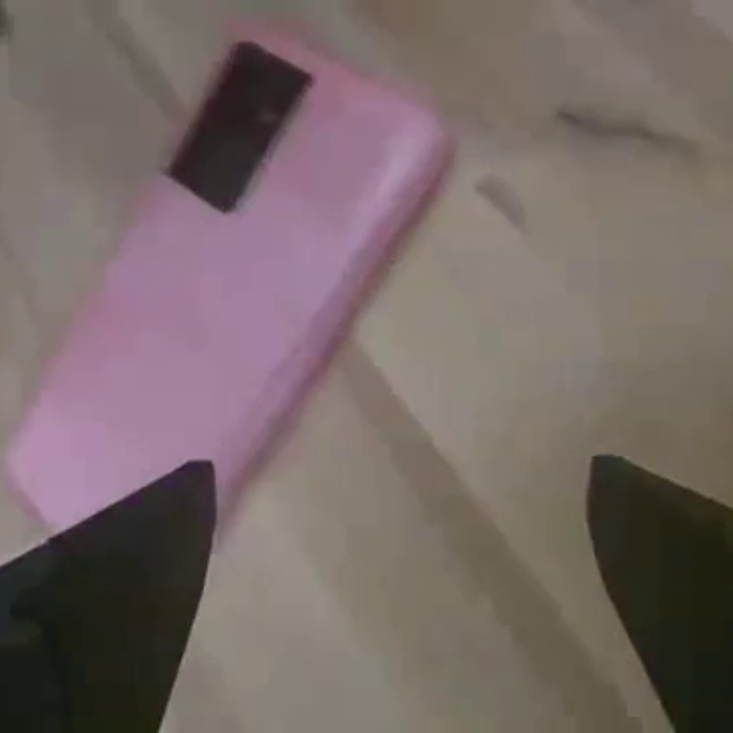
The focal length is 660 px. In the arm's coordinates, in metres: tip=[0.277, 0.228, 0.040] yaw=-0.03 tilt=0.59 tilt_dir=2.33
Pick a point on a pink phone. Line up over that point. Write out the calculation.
Pink phone: at (290, 190)
Going straight down, the gripper lands at: (461, 461)
Offset right in the picture ≈ -0.043 m
Offset up in the picture ≈ 0.066 m
Picture right, in the arm's axes = (cos(yaw), sin(yaw)) = (cos(-0.03), sin(-0.03)) = (1.000, -0.030)
Picture up, in the arm's axes = (-sin(yaw), cos(yaw)) = (0.030, 1.000)
Move = offset right × picture right + offset up × picture up = -0.043 × (1.000, -0.030) + 0.066 × (0.030, 1.000) = (-0.041, 0.067) m
Goal = tip + move = (0.277, 0.228) + (-0.041, 0.067) = (0.236, 0.295) m
Length of the move = √((-0.041)² + 0.067²) = 0.079 m
Lined up before the move (within 0.02 m)? 0.079 ≥ 0.02, so no
